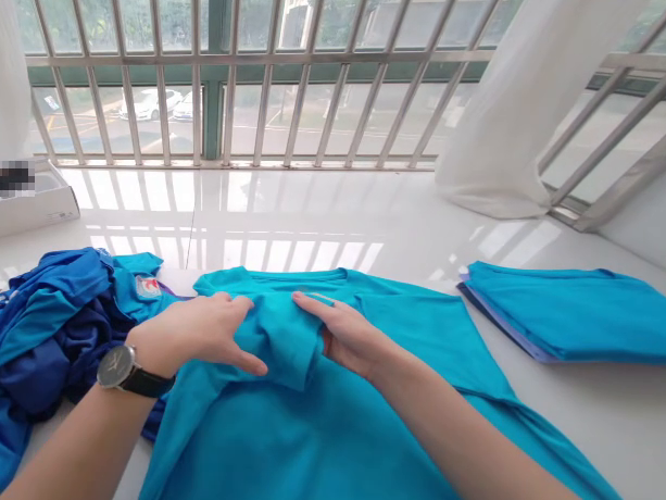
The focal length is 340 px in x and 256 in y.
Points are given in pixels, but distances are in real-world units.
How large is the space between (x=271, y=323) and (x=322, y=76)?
904 millimetres

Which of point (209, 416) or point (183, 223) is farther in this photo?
point (183, 223)

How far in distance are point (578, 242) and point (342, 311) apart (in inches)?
33.47

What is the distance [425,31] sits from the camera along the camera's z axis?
90.5cm

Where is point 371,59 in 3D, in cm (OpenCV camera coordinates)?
(10.3, -65.5, 92.2)

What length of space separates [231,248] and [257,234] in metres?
0.158

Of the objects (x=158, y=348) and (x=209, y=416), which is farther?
(x=209, y=416)

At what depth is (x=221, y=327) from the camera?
309 millimetres

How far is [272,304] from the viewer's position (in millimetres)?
422

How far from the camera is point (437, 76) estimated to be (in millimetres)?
1020

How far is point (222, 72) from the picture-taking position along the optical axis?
2.841 ft

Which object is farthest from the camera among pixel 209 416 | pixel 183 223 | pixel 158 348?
pixel 183 223

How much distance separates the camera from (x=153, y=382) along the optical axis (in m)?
0.246

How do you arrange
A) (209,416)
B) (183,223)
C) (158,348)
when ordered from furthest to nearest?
(183,223) > (209,416) > (158,348)

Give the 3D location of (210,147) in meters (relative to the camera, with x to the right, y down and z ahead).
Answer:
(-0.369, -0.437, 1.010)

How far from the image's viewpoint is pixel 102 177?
97.3 cm

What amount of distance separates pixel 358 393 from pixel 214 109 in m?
0.981

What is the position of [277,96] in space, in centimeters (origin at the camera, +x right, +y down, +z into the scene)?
(-14.3, -59.2, 95.4)

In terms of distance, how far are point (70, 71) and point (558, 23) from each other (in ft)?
3.718

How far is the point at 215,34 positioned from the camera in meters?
0.779

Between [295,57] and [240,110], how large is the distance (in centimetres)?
22.7

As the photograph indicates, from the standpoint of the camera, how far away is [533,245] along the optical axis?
1.136 metres
